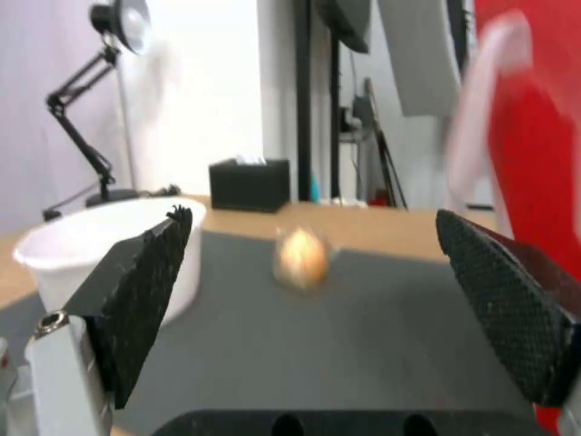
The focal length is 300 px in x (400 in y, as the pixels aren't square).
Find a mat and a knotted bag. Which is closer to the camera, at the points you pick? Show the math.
Mat: pixel (363, 340), depth ~ 36.6 cm
Knotted bag: pixel (301, 257), depth ~ 45.2 cm
Compare the depths: 36.6 < 45.2
Answer: mat
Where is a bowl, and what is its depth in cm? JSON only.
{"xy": [97, 241], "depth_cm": 47.5}
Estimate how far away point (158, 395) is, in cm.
31.3
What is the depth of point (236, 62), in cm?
86.6
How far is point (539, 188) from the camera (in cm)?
17.9
